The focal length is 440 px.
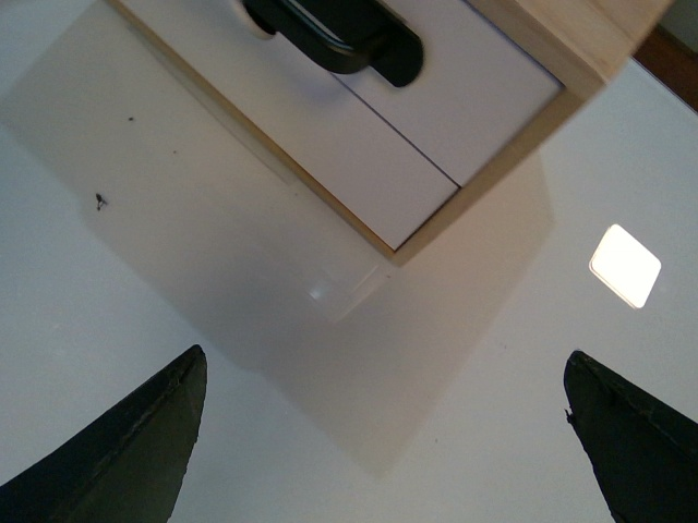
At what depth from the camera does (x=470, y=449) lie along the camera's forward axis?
326 millimetres

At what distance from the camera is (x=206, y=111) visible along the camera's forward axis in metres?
0.34

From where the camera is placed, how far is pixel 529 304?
377mm

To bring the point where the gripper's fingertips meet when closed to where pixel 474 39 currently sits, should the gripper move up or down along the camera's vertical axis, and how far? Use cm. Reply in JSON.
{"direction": "up", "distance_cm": 11.7}

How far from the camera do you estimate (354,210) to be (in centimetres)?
34.0

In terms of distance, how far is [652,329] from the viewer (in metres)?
0.41

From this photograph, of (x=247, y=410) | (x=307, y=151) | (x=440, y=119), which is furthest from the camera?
(x=307, y=151)

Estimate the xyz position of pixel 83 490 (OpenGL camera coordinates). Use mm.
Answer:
(-38, -32, -61)

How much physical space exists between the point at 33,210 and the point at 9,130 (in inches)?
2.47

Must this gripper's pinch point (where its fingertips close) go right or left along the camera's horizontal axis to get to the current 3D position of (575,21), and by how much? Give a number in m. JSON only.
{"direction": "right", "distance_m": 0.075}

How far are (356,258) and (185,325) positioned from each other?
133 mm

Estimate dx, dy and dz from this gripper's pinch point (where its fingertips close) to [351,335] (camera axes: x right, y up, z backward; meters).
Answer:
(-0.006, -0.029, -0.224)

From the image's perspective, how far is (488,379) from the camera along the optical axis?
34.6 centimetres

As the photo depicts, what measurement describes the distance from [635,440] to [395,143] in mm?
200

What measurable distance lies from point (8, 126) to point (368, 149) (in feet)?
0.82

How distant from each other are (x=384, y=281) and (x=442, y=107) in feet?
0.52

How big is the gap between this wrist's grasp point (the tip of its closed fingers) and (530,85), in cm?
13.9

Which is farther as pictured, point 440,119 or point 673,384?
point 673,384

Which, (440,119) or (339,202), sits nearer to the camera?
(440,119)

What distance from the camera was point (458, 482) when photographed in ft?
1.04

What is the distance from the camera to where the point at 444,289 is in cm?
35.5

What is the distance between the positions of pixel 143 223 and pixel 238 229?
65 millimetres

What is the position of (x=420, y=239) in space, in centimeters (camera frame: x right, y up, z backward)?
(5.0, 1.9, -30.7)

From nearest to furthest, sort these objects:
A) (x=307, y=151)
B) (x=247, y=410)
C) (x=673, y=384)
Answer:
(x=247, y=410) → (x=307, y=151) → (x=673, y=384)

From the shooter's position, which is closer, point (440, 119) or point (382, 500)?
point (440, 119)

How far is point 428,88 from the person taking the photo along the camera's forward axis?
0.21 metres

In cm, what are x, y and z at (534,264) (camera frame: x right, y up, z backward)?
(16.8, 0.2, -39.1)
